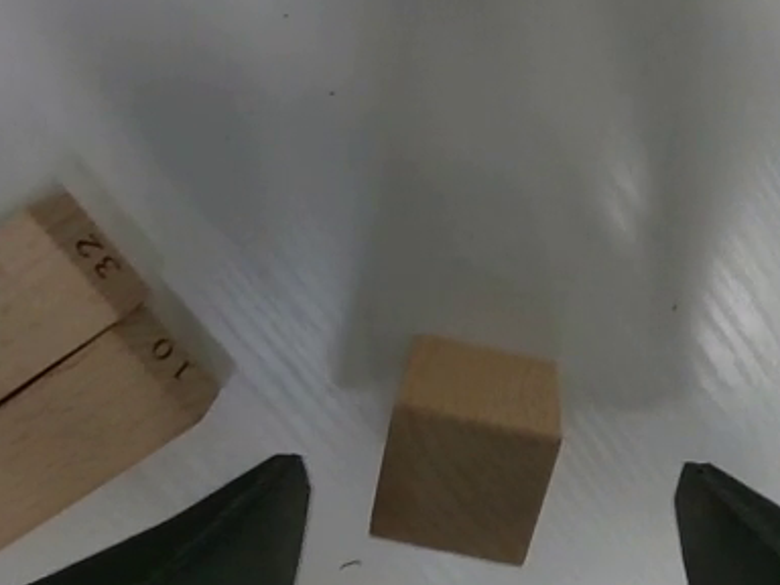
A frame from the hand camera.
Relative to the gripper, the grainy tan block at (45, 283) is on the left.
As far as I can tell, the grainy tan block at (45, 283) is 144 mm from the camera.
